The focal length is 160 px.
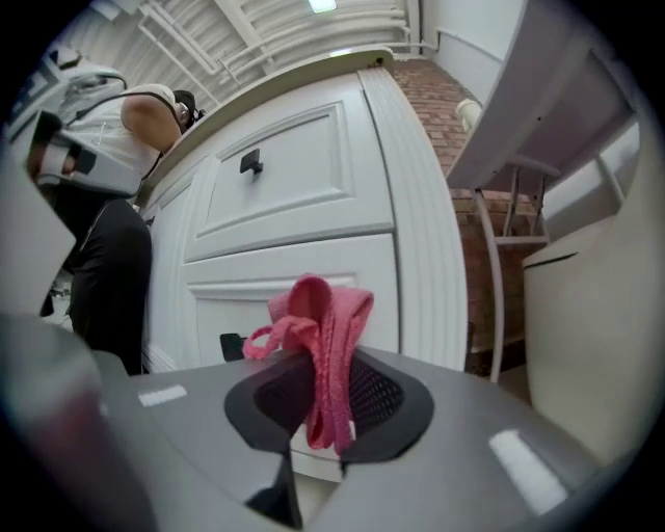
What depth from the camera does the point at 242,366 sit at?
0.061 meters

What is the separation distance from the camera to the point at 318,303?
9.8cm

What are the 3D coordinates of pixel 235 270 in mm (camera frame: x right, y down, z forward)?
(-104, 6, 150)

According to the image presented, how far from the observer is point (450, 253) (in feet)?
0.329

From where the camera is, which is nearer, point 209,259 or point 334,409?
point 334,409

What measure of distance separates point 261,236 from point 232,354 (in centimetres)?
12.2

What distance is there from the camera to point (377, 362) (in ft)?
0.246

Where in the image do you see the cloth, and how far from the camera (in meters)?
[323,343], 0.092 meters

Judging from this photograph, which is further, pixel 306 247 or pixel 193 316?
pixel 193 316

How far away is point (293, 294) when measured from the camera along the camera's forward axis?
9.5cm

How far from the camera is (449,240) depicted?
0.102 m

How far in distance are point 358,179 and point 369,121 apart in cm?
8.5

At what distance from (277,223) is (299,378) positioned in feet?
0.424

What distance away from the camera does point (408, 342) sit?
10.0cm

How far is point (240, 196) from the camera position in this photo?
0.175 m

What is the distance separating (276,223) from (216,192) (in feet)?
0.485

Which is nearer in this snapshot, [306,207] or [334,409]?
[334,409]

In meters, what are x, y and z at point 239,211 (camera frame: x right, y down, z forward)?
(-0.115, -0.065, 0.169)
